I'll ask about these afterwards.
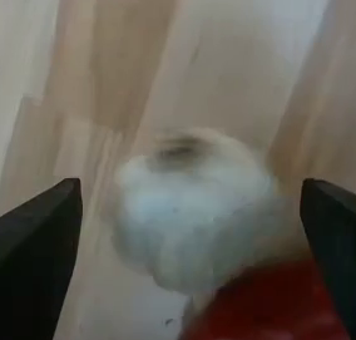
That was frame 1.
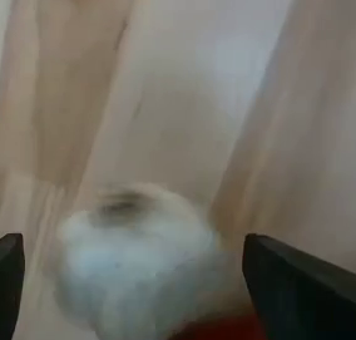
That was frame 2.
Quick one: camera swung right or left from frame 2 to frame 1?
left

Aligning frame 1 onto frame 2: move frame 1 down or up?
down

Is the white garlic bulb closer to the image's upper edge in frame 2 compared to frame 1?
no

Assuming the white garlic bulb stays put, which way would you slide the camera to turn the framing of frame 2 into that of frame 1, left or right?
left

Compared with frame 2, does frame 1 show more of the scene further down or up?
down

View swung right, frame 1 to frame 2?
yes

